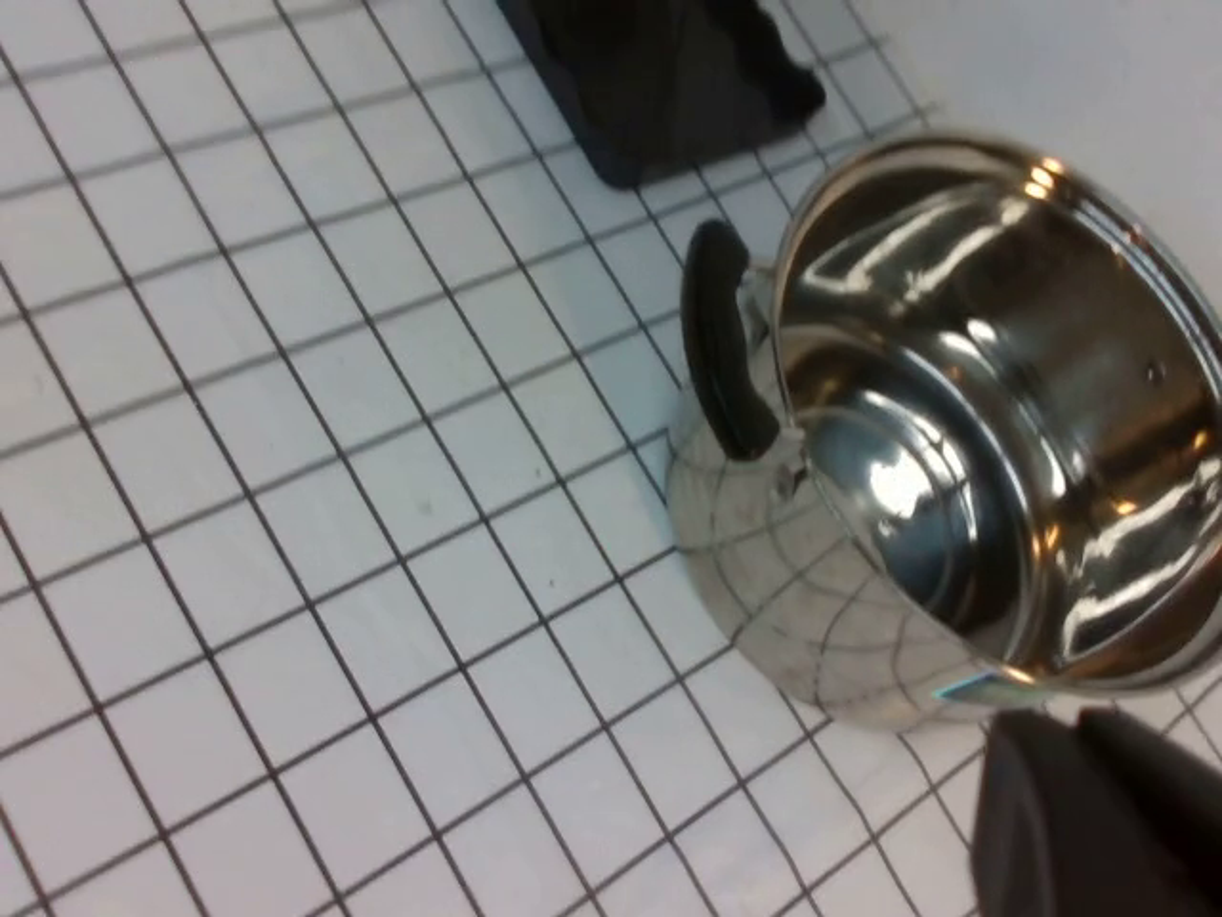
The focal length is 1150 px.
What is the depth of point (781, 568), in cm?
41.9
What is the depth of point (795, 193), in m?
0.587
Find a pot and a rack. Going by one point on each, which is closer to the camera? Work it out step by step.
Pot: at (955, 438), depth ≈ 51.8 cm
Rack: at (669, 86), depth ≈ 57.0 cm
Depths: 51.8 < 57.0
Closer: pot
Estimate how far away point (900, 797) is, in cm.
48.9
